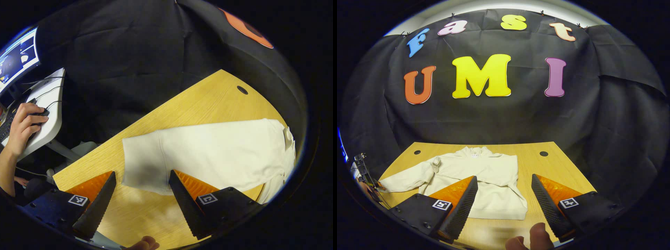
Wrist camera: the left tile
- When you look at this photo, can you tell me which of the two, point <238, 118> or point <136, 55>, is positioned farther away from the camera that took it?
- Point <136, 55>
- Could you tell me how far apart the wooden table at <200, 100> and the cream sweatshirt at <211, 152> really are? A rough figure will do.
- Roughly 148 millimetres
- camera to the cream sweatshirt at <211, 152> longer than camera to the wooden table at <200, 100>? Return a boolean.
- False
